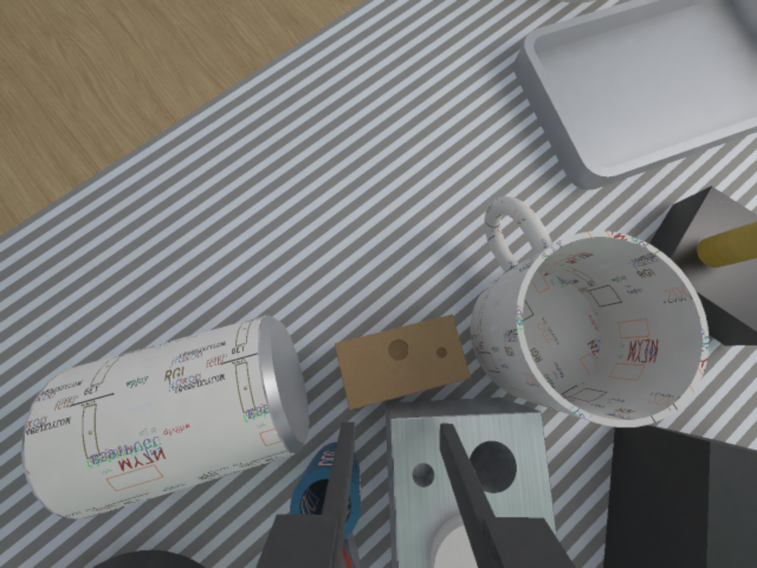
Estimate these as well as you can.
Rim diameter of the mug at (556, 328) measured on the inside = 8.5 cm
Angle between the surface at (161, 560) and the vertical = 3°
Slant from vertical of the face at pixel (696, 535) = 0°
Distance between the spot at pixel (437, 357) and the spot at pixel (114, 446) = 15.8 cm
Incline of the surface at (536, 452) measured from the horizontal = 0°
